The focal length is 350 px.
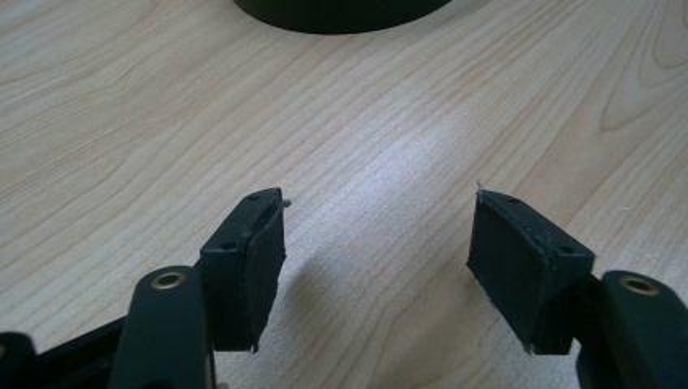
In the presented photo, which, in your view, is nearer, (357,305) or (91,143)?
(357,305)

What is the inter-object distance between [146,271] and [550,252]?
0.393ft

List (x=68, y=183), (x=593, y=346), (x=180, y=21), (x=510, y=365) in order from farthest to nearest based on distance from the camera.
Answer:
(x=180, y=21), (x=68, y=183), (x=510, y=365), (x=593, y=346)

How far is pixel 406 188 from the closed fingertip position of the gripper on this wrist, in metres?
0.021

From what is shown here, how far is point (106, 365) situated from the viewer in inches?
2.39

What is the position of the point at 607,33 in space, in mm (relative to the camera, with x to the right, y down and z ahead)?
(118, -73, 157)

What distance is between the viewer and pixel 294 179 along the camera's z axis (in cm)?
13.3

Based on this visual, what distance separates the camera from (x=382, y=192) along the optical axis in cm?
12.7

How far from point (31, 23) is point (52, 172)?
0.387ft

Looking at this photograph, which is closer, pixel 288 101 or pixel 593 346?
pixel 593 346

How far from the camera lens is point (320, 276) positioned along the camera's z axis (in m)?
0.114

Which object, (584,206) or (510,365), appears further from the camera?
(584,206)

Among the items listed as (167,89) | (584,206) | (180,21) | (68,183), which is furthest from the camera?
(180,21)

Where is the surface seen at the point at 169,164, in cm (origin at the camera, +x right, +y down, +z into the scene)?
(-7.0, -1.2, 14.1)

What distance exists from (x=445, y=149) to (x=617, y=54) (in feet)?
0.302

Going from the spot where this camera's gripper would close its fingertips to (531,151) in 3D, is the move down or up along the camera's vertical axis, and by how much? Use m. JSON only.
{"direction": "up", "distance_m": 0.024}

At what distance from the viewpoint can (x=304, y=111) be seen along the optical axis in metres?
0.149

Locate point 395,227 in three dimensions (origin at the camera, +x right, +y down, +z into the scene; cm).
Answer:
(1.7, 1.1, 12.0)

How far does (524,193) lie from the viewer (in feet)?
0.400

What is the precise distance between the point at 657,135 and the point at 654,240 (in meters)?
0.045

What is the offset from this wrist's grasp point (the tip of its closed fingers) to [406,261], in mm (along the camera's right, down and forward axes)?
(10, 14, 0)

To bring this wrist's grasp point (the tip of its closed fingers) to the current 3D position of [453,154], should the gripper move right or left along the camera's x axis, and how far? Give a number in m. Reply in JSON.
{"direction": "right", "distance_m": 0.031}

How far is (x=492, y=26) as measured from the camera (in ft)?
0.544

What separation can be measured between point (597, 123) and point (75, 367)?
0.171 metres

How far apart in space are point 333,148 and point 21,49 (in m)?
0.185

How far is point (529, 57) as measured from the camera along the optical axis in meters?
0.154

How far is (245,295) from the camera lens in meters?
0.069
